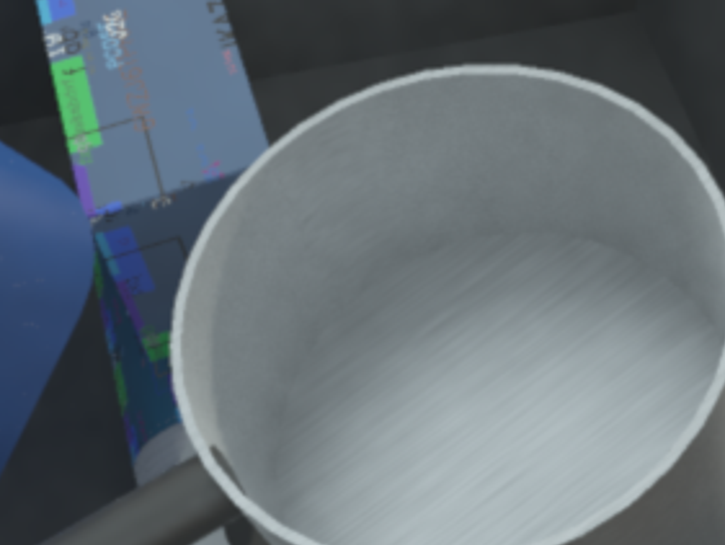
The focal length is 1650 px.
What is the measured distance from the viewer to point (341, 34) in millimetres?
773

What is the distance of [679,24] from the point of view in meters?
0.77

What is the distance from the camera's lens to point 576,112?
52.1cm

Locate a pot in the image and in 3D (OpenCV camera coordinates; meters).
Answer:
(390,409), at (0.010, 0.047, 0.571)

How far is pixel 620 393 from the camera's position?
0.55m

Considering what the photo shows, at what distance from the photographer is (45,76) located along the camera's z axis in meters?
0.74

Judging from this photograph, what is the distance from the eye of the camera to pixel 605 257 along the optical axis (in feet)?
1.91

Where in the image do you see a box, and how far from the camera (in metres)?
(140, 76), 0.577 metres
